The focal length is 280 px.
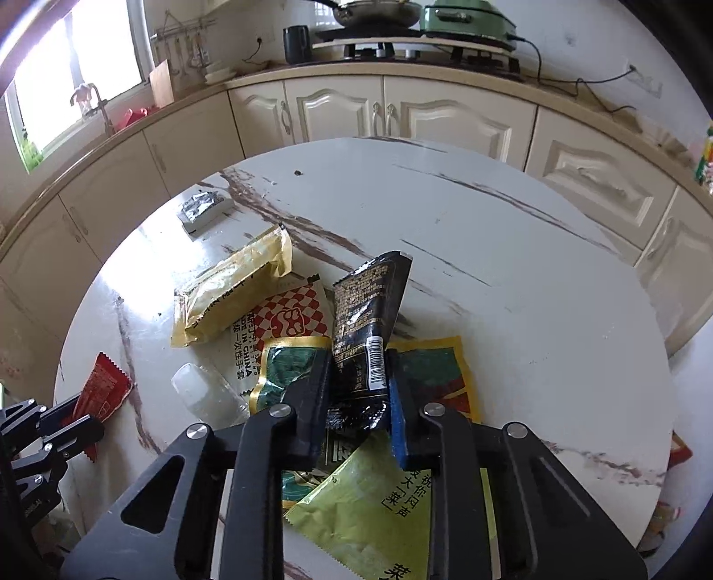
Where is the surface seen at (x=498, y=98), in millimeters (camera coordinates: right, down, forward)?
(333, -435, 459)

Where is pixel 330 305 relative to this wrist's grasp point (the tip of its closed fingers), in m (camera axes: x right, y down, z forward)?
(-0.016, -0.025, 0.041)

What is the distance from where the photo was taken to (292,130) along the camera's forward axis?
93.3cm

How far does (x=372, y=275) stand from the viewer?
0.417 feet

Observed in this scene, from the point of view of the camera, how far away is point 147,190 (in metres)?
0.882

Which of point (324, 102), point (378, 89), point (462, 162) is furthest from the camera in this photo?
point (324, 102)

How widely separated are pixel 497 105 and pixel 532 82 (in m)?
0.218

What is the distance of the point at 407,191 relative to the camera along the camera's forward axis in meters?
0.253

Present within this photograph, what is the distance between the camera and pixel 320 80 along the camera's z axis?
0.696 meters

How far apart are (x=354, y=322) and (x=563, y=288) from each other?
0.165m

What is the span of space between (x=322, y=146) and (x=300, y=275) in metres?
0.244

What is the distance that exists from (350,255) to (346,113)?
75.9 centimetres

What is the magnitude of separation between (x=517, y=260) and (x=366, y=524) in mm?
199

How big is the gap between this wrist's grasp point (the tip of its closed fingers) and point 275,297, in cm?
7.7

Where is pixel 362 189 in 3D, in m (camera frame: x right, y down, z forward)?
(0.008, -0.095, 0.258)

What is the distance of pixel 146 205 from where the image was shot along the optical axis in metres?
0.907

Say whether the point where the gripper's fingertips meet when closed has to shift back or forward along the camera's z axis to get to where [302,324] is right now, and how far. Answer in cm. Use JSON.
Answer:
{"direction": "forward", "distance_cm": 3.2}

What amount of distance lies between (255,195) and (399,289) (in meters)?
0.220

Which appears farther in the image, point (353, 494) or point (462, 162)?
point (462, 162)

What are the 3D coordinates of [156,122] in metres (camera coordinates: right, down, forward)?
(-0.812, -0.678, 0.757)

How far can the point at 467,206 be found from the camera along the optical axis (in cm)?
23.3

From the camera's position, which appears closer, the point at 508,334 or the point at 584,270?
the point at 508,334

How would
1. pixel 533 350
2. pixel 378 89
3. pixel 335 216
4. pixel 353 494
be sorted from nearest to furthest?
pixel 353 494, pixel 533 350, pixel 335 216, pixel 378 89

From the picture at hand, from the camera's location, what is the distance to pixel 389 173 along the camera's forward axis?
278 mm

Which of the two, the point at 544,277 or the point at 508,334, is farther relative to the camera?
the point at 544,277

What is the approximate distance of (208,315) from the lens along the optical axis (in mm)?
148

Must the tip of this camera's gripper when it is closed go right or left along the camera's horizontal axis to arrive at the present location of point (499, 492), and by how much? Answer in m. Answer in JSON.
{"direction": "right", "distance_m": 0.040}
